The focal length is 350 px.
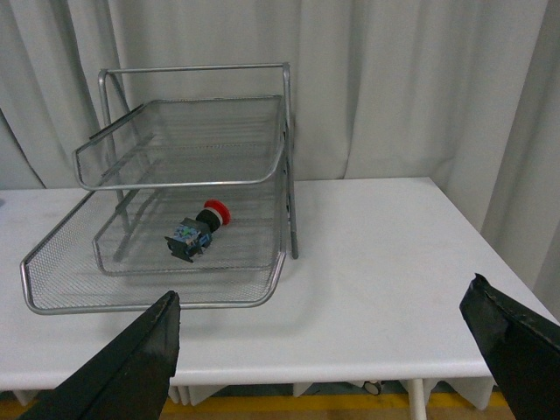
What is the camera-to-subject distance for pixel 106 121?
0.549 metres

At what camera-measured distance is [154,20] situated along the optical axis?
1.895ft

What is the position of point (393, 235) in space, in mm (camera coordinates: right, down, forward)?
(190, 36, 586)

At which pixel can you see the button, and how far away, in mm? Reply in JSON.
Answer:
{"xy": [196, 231], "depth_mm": 416}

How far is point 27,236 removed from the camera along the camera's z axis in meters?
0.611

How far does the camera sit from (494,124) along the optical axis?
26.11 inches

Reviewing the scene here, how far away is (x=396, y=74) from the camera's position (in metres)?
0.639

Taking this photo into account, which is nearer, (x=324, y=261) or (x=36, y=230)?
(x=324, y=261)

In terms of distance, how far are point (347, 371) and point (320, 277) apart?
0.498ft

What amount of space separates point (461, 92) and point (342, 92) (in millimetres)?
227

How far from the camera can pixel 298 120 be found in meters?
0.680

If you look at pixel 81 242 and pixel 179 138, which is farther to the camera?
pixel 179 138

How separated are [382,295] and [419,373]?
0.384 ft

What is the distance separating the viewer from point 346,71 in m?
0.635

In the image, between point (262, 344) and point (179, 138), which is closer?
point (262, 344)

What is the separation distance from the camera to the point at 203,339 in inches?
16.24

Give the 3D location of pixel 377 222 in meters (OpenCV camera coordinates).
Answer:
(0.173, 0.015, 0.620)

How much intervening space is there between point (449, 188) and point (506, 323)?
0.725 metres

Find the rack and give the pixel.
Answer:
[150, 297]
